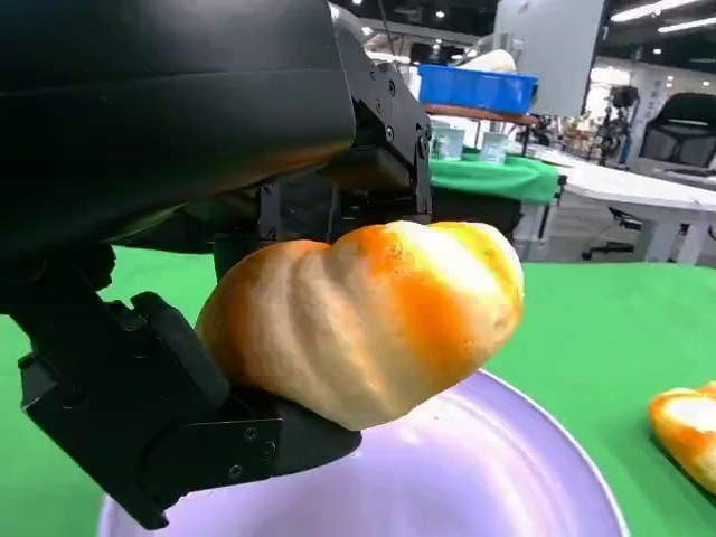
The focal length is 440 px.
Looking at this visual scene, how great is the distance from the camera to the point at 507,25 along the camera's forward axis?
1332mm

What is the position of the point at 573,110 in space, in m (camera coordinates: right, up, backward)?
(0.512, 0.393, -1.070)

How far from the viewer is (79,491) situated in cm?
18.4

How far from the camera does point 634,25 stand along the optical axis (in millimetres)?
4136

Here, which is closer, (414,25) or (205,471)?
(205,471)

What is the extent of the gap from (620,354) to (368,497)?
0.25m

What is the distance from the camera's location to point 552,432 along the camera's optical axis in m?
0.21

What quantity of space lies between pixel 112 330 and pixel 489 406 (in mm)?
204

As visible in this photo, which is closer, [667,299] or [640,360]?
[640,360]

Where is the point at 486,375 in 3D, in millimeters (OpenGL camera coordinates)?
(67, -58, -243)

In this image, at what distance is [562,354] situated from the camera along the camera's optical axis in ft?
1.10

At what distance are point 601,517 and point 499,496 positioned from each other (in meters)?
0.04

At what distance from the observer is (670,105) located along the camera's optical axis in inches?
98.43

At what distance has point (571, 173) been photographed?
101.1cm

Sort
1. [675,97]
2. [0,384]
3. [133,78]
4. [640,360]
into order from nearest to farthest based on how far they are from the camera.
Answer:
[133,78] → [0,384] → [640,360] → [675,97]

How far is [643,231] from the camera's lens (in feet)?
3.23

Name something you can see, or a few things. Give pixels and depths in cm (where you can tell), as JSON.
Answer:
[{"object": "plate", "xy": [469, 481], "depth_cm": 20.2}, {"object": "bread", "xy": [369, 319]}]

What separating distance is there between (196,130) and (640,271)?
632 millimetres
